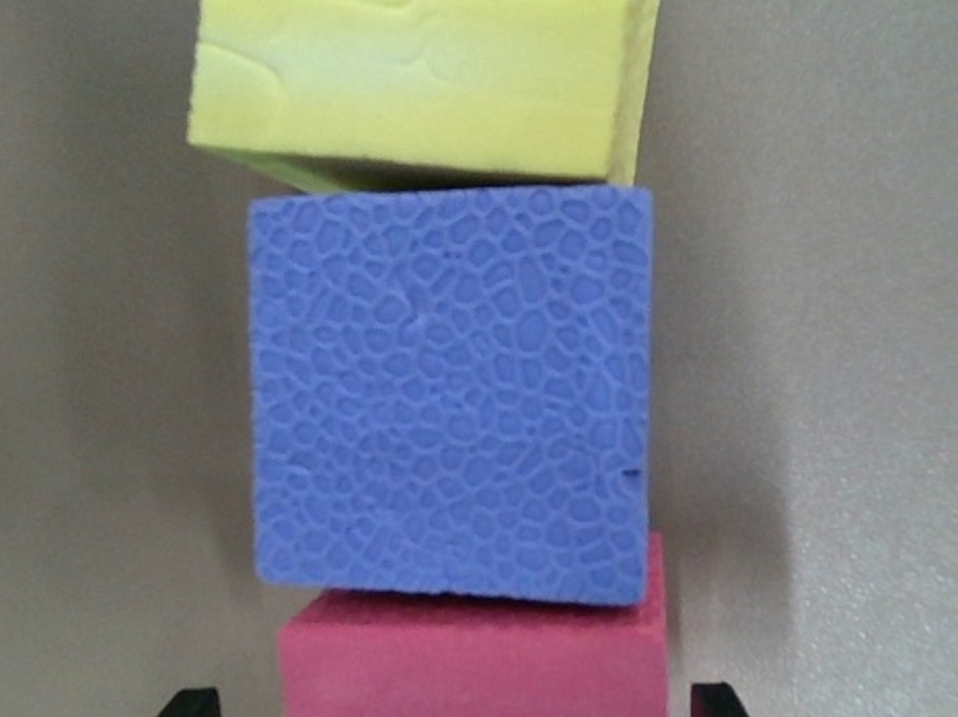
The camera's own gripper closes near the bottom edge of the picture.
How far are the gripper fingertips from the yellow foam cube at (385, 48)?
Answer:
Roughly 12.2 cm.
